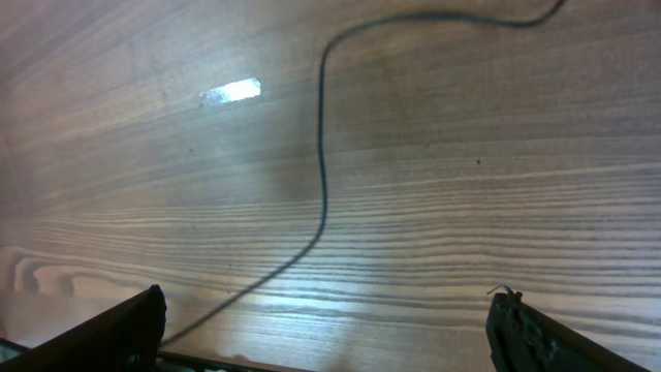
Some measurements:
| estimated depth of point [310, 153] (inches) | 13.8 |
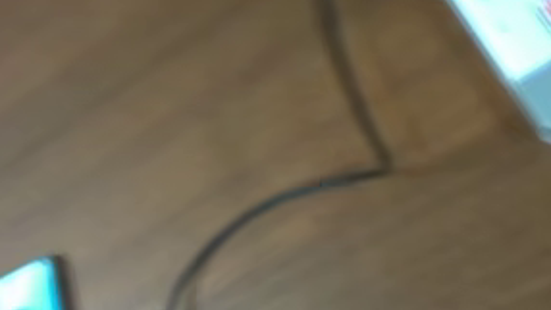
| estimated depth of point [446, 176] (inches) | 12.5 |
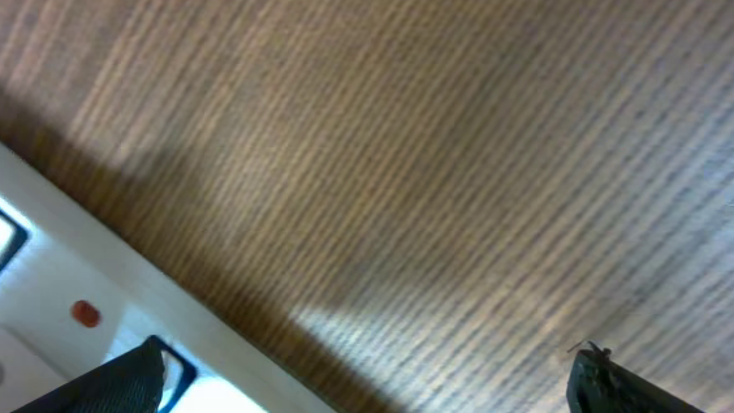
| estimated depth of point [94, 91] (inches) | 4.7 |
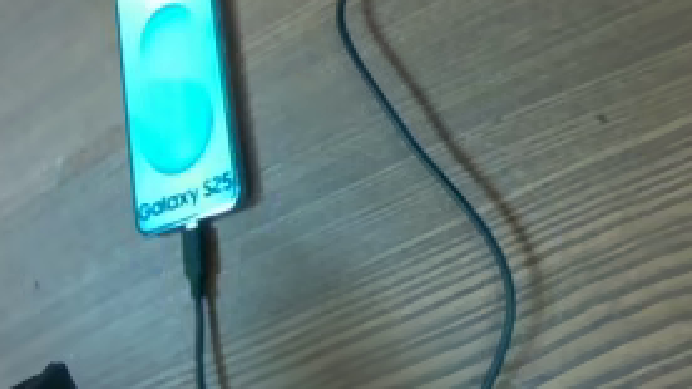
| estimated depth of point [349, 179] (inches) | 14.9 |
